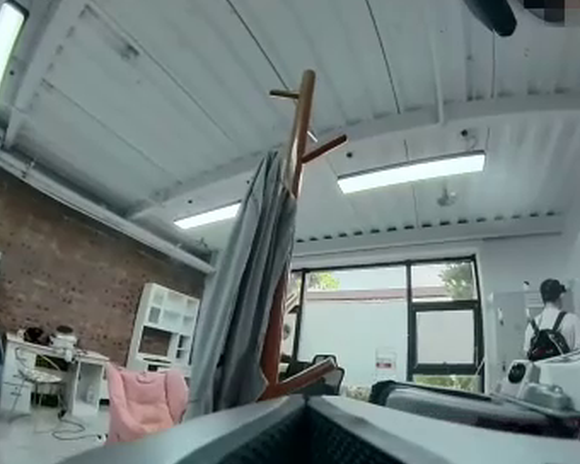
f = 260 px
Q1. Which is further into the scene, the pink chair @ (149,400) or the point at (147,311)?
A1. The point at (147,311) is more distant.

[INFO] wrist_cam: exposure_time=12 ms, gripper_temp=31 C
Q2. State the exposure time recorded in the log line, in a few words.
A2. 12 ms

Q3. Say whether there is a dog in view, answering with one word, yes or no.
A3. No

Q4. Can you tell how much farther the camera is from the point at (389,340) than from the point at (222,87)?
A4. Close to 140 cm.

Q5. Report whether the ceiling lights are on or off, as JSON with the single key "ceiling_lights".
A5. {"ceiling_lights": "on"}

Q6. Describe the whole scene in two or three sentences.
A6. This is a low, upward-tilted view of a bright room with a pale ceiling, a brick wall on the left and large dark-framed windows at the back. A wooden coat stand draped with grey fabric rises in the middle, with a pink chair, a white desk and white shelves to its left. On the right, a person wearing a dark backpack stands facing away.

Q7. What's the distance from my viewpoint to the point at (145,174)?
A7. The depth is 305 cm.

